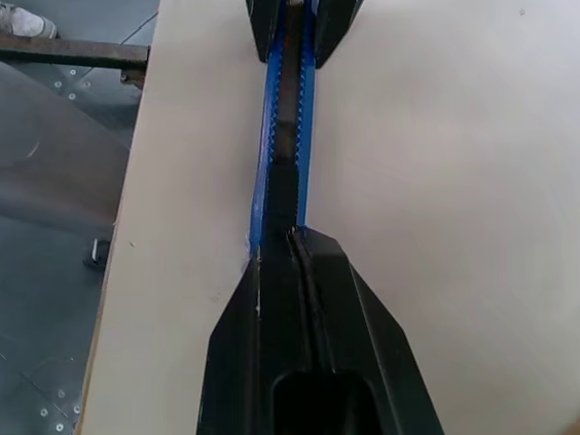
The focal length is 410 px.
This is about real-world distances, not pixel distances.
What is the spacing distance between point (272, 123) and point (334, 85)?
2.7cm

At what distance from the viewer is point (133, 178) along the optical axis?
0.115m

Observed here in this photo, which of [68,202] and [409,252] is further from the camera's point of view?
[68,202]

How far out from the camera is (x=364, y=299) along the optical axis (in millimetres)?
69

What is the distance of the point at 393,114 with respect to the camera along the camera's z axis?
0.425ft

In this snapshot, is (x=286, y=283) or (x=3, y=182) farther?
(x=3, y=182)

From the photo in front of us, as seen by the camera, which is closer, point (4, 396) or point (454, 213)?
point (454, 213)

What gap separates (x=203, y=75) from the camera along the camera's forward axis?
12.4 cm

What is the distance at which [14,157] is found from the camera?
0.899 feet

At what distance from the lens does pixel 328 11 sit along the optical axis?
11.4cm

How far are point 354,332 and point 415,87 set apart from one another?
98 millimetres

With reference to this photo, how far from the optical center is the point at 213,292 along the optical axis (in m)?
0.111

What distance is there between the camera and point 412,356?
0.063 m

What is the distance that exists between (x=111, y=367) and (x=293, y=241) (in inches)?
2.44

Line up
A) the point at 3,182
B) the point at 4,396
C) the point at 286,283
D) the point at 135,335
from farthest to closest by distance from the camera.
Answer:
the point at 4,396 > the point at 3,182 > the point at 135,335 > the point at 286,283

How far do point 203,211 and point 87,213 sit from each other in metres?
0.289

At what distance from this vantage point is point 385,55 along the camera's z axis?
133mm

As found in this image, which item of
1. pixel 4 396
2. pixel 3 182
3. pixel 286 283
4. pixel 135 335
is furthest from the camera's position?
pixel 4 396

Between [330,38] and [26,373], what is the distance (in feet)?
3.173

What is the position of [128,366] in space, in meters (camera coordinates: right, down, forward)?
(-0.043, 0.039, 0.105)

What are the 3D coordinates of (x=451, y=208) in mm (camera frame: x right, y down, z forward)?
(50, -3, 127)

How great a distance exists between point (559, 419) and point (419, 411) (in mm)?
83

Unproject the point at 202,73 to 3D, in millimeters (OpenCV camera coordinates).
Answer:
(-28, -45, 125)
